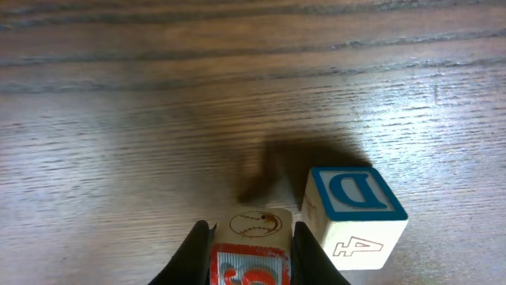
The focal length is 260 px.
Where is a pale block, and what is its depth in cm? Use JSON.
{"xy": [353, 213], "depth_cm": 8.9}
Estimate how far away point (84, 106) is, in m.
0.092
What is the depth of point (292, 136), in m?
0.103
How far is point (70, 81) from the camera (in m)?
0.087
